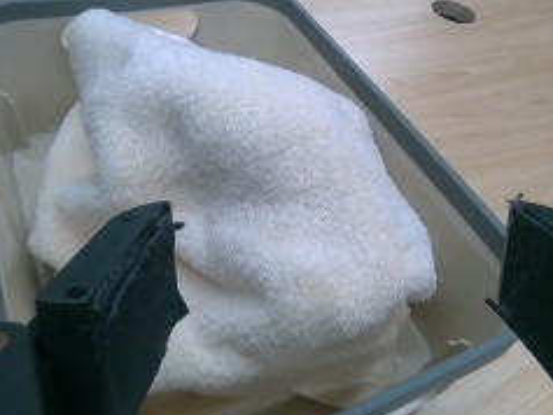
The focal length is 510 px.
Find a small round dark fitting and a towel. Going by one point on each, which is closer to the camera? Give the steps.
Small round dark fitting: at (456, 10), depth ≈ 55.1 cm
Towel: at (260, 194), depth ≈ 18.0 cm
Compare the depths: 18.0 < 55.1
Closer: towel
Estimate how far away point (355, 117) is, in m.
0.22
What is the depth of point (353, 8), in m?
0.52
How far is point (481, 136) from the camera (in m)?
0.41
